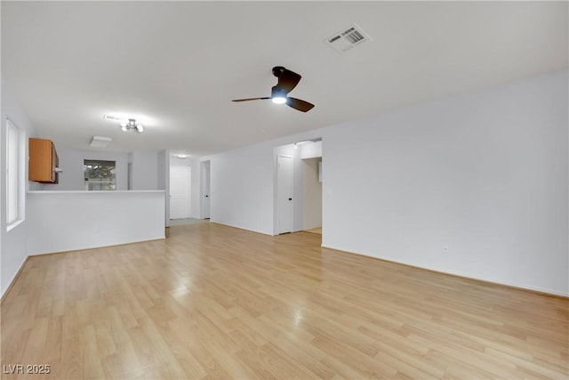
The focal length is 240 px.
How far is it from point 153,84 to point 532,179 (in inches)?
185

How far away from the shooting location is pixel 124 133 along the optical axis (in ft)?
18.0

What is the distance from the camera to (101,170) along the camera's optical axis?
8.38 m

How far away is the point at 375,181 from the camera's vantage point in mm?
4242

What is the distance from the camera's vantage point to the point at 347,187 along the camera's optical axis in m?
4.66

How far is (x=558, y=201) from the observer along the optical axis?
270cm

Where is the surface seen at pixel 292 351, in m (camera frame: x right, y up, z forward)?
(0.06, -1.21, 1.79)

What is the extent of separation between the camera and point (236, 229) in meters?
7.34

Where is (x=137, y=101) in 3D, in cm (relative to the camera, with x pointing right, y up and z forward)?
(-215, 129, 351)

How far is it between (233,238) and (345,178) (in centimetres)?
316

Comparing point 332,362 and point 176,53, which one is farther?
point 176,53

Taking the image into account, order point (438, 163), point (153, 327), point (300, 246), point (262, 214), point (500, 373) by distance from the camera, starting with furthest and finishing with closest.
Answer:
point (262, 214), point (300, 246), point (438, 163), point (153, 327), point (500, 373)

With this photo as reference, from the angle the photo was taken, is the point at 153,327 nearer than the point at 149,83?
Yes

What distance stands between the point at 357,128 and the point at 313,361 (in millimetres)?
3844

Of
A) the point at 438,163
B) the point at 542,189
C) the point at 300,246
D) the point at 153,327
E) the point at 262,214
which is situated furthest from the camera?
the point at 262,214

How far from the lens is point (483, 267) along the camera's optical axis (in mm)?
3158

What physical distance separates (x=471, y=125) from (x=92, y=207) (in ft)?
22.5

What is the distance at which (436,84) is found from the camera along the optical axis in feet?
9.83

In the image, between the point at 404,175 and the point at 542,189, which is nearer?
the point at 542,189

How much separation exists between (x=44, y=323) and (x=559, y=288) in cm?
524

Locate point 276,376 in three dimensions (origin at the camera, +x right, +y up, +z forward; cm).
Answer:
(-5, -121, 156)

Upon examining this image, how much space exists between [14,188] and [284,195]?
16.5 feet

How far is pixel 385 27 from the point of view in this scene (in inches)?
75.9
